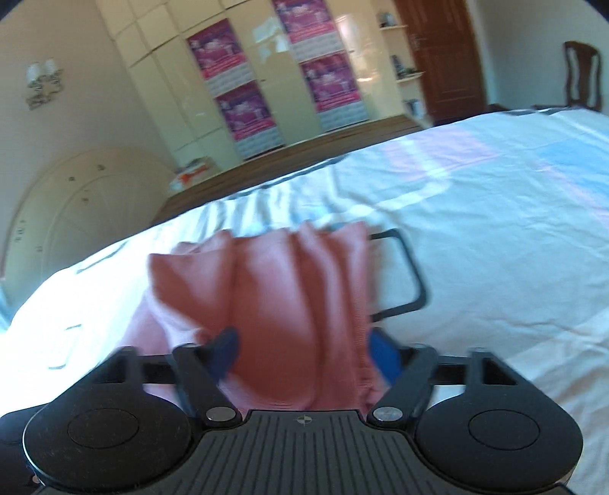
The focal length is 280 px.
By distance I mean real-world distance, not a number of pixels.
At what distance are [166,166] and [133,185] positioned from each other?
56.3cm

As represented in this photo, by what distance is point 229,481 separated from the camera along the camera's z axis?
0.037 meters

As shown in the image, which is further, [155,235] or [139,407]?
[155,235]

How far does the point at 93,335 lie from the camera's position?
1.191 feet

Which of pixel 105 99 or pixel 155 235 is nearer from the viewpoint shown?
pixel 155 235

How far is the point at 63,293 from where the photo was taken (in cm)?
58.2

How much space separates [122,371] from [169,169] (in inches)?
101.89

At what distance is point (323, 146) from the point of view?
1.620 metres

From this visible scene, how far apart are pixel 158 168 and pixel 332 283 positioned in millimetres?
2348

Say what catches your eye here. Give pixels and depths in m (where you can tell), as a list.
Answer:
- garment [289, 305]
- black printed rectangle [404, 282]: 0.237 m

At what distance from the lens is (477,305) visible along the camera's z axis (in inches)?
7.44

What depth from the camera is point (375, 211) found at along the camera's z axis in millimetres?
324

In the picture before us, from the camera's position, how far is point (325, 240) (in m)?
0.290

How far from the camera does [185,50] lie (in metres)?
1.707

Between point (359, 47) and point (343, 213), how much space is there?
88.35 inches

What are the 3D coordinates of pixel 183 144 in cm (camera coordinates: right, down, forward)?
(-110.9, -109.2, 228.2)

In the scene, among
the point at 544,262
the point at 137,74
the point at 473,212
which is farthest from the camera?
the point at 137,74

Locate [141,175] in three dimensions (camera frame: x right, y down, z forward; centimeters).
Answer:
(-123.4, -66.3, 181.6)
